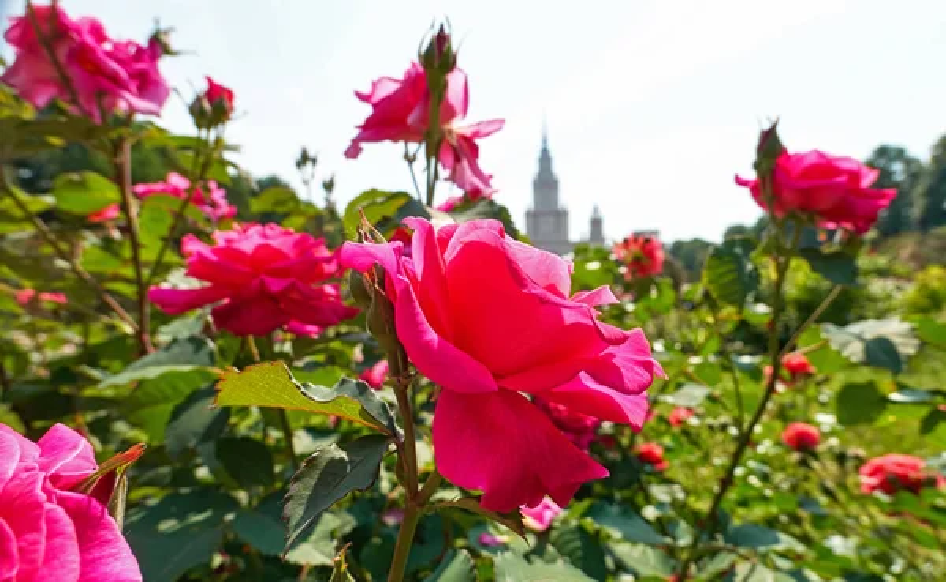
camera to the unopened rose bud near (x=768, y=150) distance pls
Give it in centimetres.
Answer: 48.0 centimetres
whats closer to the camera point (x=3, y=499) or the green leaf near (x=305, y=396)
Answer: point (x=3, y=499)
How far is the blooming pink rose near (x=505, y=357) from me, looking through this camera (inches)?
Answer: 9.3 inches
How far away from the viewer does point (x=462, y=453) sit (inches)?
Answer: 9.0 inches
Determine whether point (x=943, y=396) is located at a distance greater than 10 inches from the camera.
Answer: yes
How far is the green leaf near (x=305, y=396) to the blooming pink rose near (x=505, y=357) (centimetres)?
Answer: 6.3 centimetres
